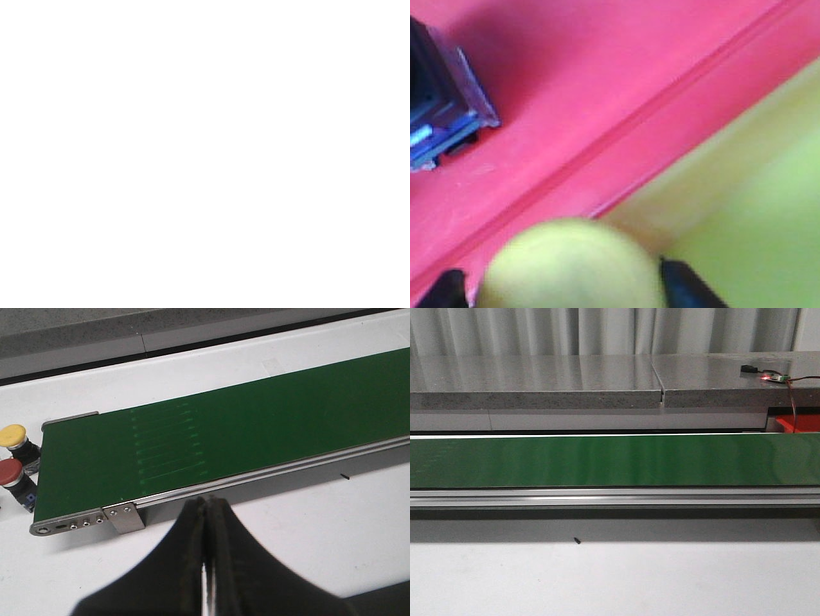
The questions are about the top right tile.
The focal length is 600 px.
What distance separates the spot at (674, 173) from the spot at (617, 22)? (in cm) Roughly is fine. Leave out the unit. 6
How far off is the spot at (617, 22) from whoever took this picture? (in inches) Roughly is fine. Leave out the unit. 8
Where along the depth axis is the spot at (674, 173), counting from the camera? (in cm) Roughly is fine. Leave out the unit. 16
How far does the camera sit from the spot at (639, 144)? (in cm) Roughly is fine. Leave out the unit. 16
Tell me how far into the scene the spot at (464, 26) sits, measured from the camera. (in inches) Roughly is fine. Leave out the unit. 8
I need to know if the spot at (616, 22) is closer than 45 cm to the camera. Yes
